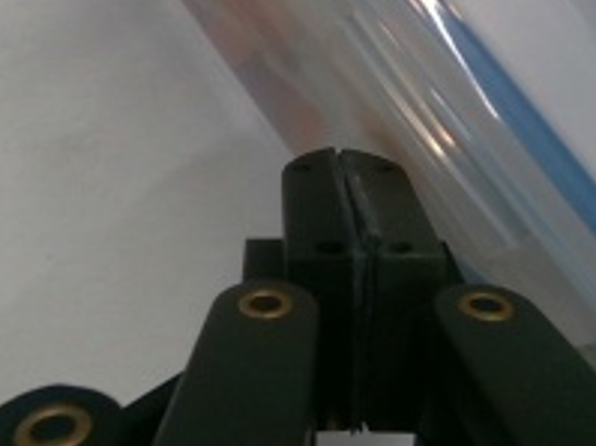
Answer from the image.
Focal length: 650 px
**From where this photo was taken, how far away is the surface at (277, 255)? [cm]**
Approx. 9 cm.

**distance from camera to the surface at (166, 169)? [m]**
Approx. 0.14 m.

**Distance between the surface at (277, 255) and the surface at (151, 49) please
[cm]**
Approx. 8 cm.

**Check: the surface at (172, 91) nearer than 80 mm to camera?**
No.

